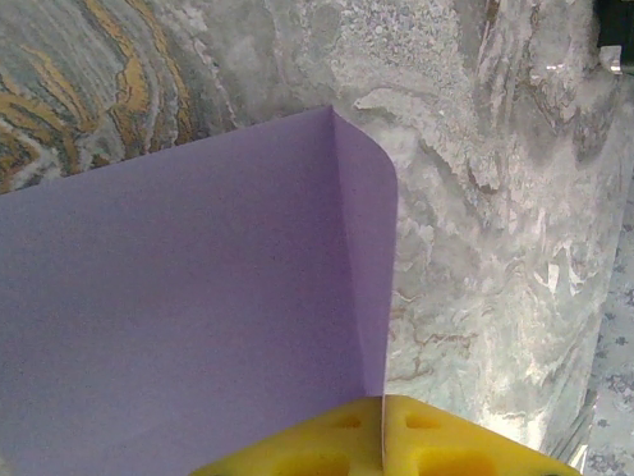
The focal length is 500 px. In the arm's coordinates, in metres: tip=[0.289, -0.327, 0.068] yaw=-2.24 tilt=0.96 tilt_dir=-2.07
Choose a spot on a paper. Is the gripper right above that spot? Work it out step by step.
Paper: at (169, 306)
Where the gripper would land: (215, 347)
Offset right in the image ≈ -0.010 m
Offset up in the image ≈ 0.015 m
Image right, in the arm's axes = (cos(yaw), sin(yaw)) = (cos(-2.24), sin(-2.24)) = (-0.620, -0.784)
Image up, in the arm's axes = (-sin(yaw), cos(yaw)) = (0.784, -0.620)
Move = offset right * image right + offset up * image up = -0.010 * (-0.620, -0.784) + 0.015 * (0.784, -0.620) = (0.018, -0.001) m
Goal = tip + move = (0.289, -0.327) + (0.018, -0.001) = (0.307, -0.328) m
Length of the move = sqrt(0.018^2 + (-0.001)^2) = 0.018 m
Lined up (within 0.02 m)? 0.018 < 0.02, so yes
